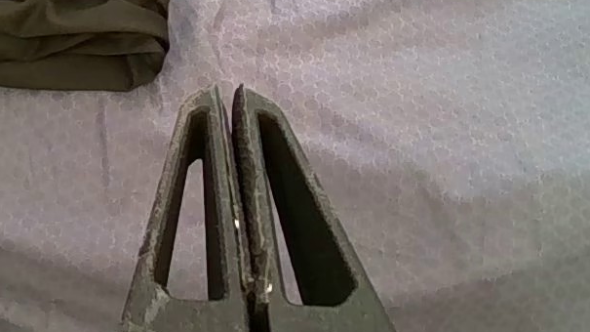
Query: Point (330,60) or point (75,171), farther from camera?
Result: Point (330,60).
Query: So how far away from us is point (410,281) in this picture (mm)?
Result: 320 millimetres.
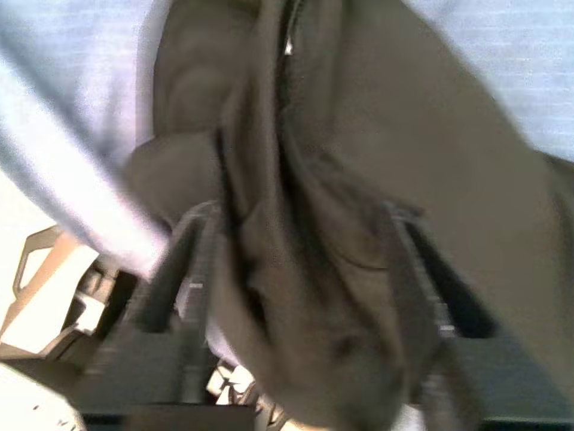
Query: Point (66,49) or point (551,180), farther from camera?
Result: Point (66,49).
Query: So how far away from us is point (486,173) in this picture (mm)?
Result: 156 millimetres.
